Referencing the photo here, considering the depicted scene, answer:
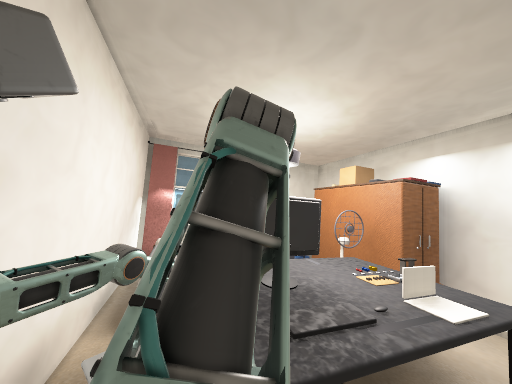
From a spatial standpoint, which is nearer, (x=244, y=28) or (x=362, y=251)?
(x=244, y=28)

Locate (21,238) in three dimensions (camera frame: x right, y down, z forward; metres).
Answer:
(-1.214, 0.241, 1.019)

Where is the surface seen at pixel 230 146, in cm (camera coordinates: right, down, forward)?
(-2.1, -3.8, 16.5)

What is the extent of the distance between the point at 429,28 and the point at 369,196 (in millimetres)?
2104

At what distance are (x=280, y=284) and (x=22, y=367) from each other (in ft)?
6.320

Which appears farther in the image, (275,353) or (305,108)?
(305,108)

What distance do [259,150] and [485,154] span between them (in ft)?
12.683

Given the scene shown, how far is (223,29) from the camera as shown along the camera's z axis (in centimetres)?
152.8

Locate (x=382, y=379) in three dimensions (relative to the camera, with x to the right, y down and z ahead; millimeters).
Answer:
(1008, 1495, 1569)

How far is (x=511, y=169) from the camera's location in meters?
2.356

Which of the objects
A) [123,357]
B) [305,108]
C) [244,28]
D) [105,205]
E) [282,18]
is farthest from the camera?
[305,108]

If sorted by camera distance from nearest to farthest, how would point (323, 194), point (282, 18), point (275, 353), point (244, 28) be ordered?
point (275, 353) → point (282, 18) → point (244, 28) → point (323, 194)

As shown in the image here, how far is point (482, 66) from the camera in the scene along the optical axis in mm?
1713

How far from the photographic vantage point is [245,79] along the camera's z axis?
210.6cm

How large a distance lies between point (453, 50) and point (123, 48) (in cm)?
279.8

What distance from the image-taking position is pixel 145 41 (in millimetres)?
1695

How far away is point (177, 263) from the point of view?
117mm

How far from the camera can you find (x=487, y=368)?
5.802 feet

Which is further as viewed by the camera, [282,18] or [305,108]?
[305,108]

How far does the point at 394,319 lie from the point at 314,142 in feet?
10.732

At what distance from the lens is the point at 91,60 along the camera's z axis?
153.2cm

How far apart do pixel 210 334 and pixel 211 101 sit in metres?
2.866

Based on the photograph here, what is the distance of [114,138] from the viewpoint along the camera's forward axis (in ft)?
7.165
